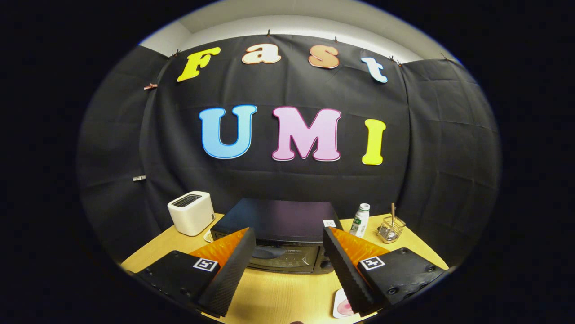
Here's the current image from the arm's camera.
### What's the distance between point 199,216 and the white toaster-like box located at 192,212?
5.5 centimeters

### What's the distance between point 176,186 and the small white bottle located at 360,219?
98.7 centimeters

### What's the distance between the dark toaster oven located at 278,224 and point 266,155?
47.1 centimeters

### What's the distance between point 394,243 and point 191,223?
82.9 centimeters

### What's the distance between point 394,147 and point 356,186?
41.5 centimeters

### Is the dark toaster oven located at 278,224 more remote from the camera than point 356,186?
no

